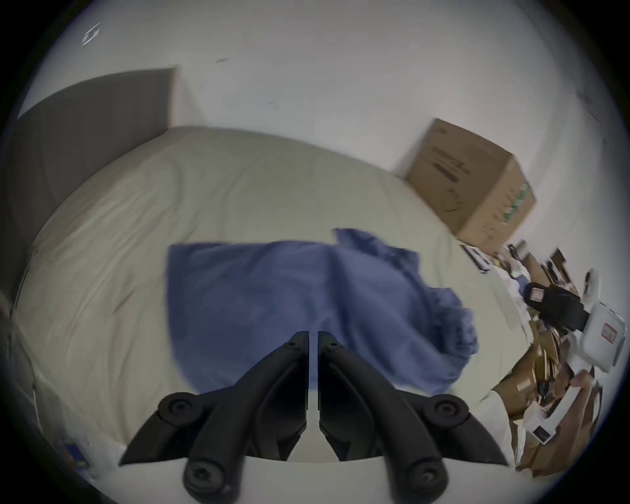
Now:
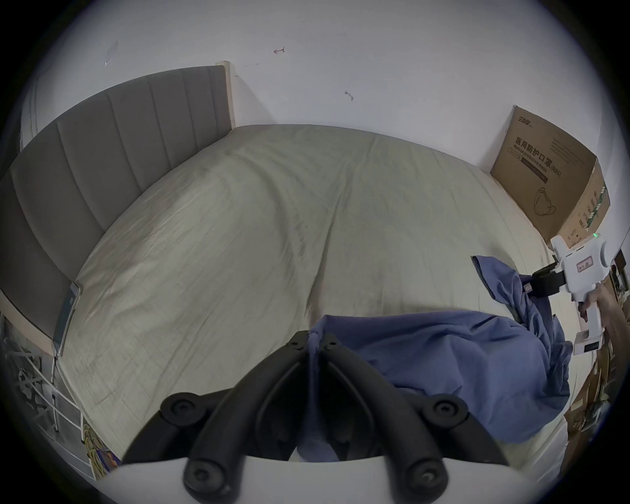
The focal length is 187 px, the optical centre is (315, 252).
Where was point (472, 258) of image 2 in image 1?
[333, 230]
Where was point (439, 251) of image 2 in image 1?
[298, 224]
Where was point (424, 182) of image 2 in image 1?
[313, 178]
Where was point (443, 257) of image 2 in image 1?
[300, 228]
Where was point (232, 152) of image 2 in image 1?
[161, 150]
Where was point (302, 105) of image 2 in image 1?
[232, 112]
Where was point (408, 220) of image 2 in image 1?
[277, 202]
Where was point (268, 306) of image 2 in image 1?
[154, 251]
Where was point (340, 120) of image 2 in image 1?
[262, 127]
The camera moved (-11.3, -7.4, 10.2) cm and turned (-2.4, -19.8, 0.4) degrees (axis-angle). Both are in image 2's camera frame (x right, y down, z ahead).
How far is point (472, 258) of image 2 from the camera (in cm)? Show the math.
In image 1: (333, 230)
Lens distortion: too large to triangulate
Estimated depth ≈ 26.5 cm
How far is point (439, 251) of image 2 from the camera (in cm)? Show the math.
In image 1: (298, 224)
Lens distortion: too large to triangulate
Estimated depth ≈ 27.1 cm
